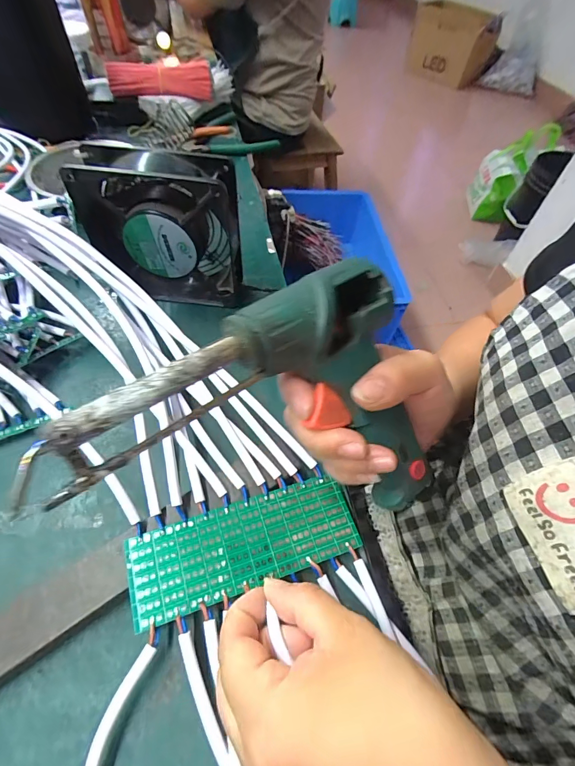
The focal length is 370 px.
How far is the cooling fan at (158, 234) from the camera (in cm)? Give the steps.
Endpoints: (59, 171), (283, 285)
Physical span ~ 21.4 cm
Span in pixels = sqrt((283 - 59)**2 + (285 - 171)**2) = 251 px
Distance = focal length * physical span / span in pixels = 370 * 21.4 / 251 = 31.5 cm
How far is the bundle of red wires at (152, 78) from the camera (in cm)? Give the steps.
Endpoints: (107, 80), (212, 80)
Physical span ~ 15.3 cm
Span in pixels = 212 - 107 = 105 px
Distance = focal length * physical span / span in pixels = 370 * 15.3 / 105 = 53.9 cm
